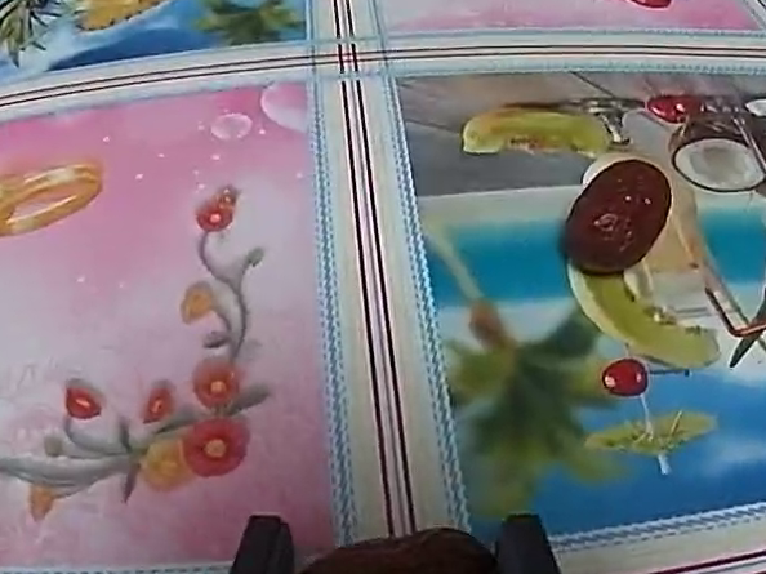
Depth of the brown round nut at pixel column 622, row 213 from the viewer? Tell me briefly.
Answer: That's 0.158 m.
